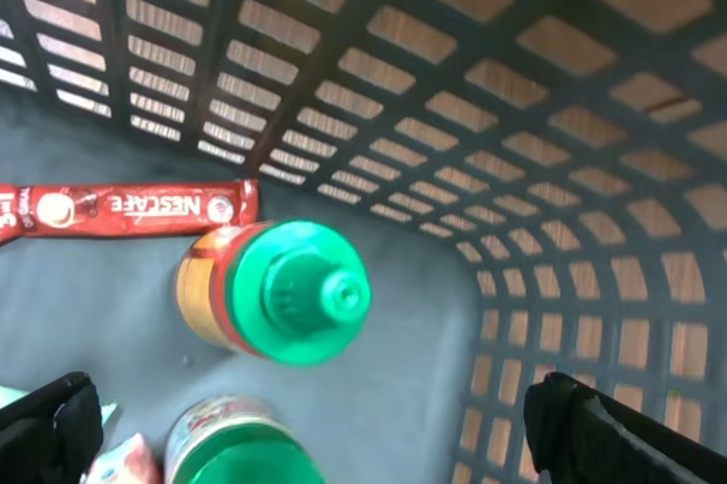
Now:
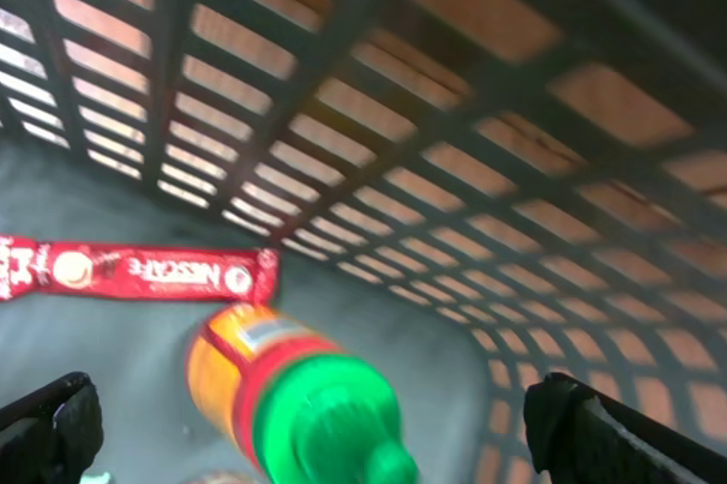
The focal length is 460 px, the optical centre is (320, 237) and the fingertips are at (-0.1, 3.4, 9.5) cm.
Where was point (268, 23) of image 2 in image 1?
out of view
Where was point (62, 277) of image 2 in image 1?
[46, 218]
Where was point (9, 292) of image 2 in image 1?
out of view
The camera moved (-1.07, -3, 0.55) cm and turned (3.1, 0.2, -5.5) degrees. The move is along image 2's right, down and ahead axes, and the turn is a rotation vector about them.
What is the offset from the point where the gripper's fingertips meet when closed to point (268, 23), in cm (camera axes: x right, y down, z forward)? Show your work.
Same point in image 1: out of view, so can't triangulate
Depth by eye ≈ 10.5 cm
Right of the camera = (x − centre x) × depth / focal length = (268 − 320) × 10.5 / 460 = -1.2 cm
Down from the camera = (y − centre y) × depth / focal length = (23 − 237) × 10.5 / 460 = -4.9 cm
Offset = (right, down, depth) − fingertips = (-1.2, -4.9, 10.5) − (-0.1, 3.4, 9.5) = (-1.1, -8.3, 1.0) cm
Between the fingers? no
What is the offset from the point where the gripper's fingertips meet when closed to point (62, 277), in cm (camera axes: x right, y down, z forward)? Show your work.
Same point in image 1: (46, 218)
Lens distortion: small
With the camera's turn undone = (46, 218) rotated by (-3.1, -0.2, 5.5) degrees = (46, 217)
Disparity in y = 217 − 277 = -60 px
Pixels from centre = 217 − 237 = -20 px
Depth = (focal length × move down − pixels from centre × move ahead) / disparity = (460 × (-3) − (-20) × 0.55) / (-60) = (-1380 − (-11)) / (-60) = -1369 / (-60) = 22.8 cm
Right of the camera = (x − centre x) × depth / focal length = (62 − 320) × 22.8 / 460 = -12.8 cm
Down from the camera = (y − centre y) × depth / focal length = (277 − 237) × 22.8 / 460 = 2.0 cm
Offset = (right, down, depth) − fingertips = (-12.8, 2.0, 22.8) − (-0.1, 3.4, 9.5) = (-12.7, -1.4, 13.3) cm
Between the fingers? no
